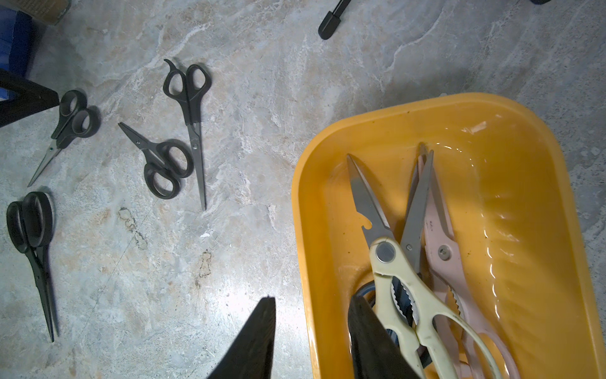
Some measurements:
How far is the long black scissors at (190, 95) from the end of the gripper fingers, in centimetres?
24.7 cm
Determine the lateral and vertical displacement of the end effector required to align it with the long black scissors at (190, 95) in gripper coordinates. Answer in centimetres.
13.6 cm to the left, 6.7 cm up
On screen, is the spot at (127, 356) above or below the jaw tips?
below
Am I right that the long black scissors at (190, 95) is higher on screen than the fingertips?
yes
